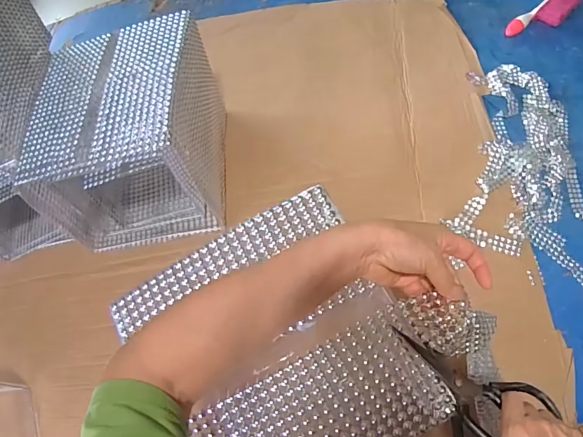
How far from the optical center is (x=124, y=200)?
2.429 ft

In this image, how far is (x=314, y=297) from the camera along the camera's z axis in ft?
1.10

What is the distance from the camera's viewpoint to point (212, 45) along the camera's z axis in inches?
34.01

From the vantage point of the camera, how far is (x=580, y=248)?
0.60 m

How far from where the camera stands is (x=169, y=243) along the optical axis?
708 millimetres

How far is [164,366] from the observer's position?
0.912 feet

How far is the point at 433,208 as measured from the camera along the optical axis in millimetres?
676

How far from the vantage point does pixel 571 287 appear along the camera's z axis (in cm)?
58.3
